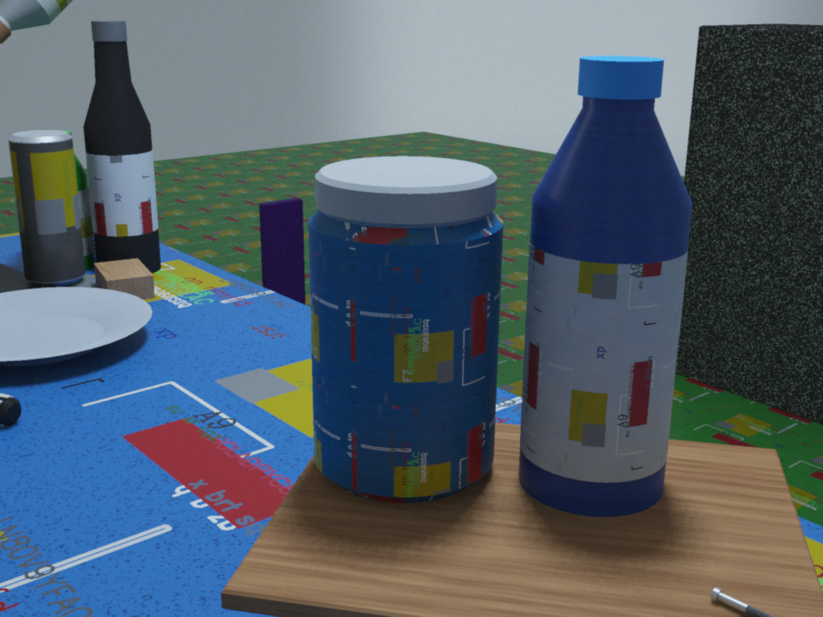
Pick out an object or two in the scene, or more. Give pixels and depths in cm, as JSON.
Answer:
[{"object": "jar", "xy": [404, 324], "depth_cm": 35.6}, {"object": "block", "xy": [125, 278], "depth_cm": 83.9}]

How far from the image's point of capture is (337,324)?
1.201ft

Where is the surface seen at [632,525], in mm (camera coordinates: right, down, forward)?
(85, 83, 371)

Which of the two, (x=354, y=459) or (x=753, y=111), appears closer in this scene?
(x=354, y=459)

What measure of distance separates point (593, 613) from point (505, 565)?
3.8 centimetres

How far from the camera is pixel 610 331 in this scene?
353 mm

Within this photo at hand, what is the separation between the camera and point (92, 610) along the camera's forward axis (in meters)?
0.427

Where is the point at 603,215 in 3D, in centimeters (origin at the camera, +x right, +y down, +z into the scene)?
(6.7, -3.3, 34.1)

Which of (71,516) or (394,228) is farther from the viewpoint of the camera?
(71,516)

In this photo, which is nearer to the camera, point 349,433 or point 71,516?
point 349,433

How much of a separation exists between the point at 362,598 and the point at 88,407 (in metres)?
0.364

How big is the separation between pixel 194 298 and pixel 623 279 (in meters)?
0.574

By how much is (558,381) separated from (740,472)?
4.13 inches

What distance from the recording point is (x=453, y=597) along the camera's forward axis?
0.326 metres

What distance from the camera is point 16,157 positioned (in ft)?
2.752

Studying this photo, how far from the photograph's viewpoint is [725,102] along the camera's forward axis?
7.720ft

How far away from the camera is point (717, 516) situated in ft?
1.239

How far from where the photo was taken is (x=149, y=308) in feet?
2.509
